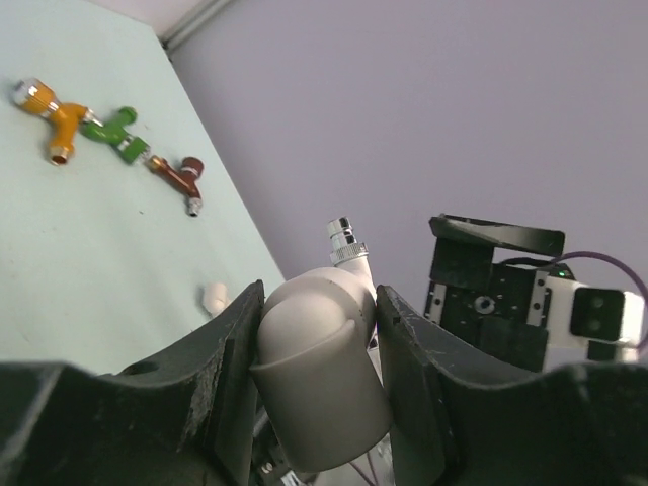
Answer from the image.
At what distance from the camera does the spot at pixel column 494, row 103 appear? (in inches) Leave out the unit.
28
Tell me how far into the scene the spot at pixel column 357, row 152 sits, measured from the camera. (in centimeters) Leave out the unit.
80
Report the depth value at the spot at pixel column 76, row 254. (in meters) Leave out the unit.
0.46
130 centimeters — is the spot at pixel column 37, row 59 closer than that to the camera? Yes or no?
Yes.
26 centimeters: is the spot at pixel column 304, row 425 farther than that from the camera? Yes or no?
No.
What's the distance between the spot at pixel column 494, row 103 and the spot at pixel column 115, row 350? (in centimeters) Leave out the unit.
72
